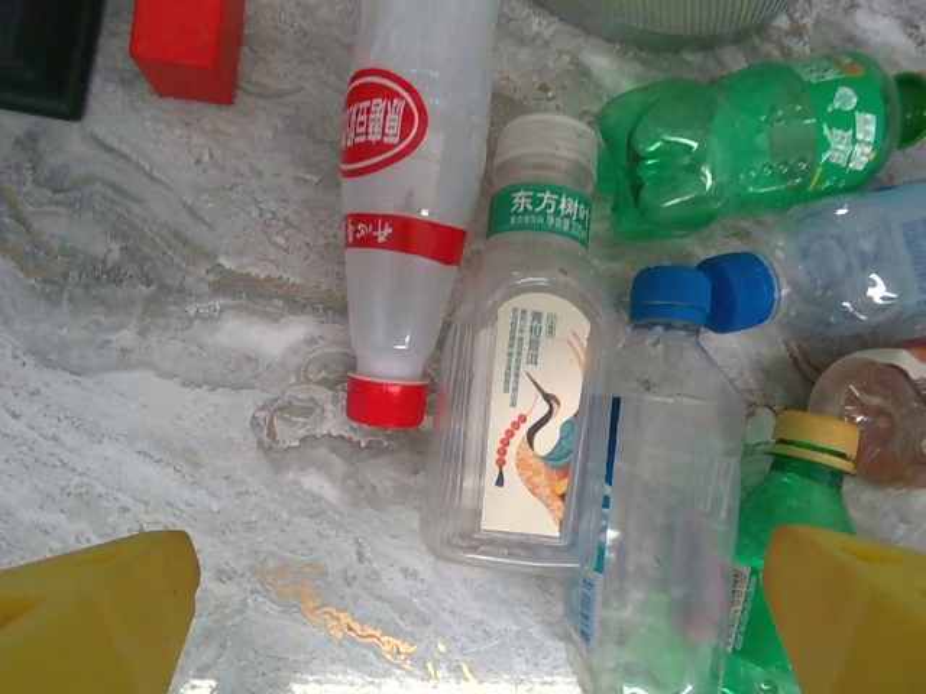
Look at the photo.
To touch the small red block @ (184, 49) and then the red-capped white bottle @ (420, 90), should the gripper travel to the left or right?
Right.
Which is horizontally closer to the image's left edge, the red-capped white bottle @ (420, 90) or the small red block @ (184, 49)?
The small red block.
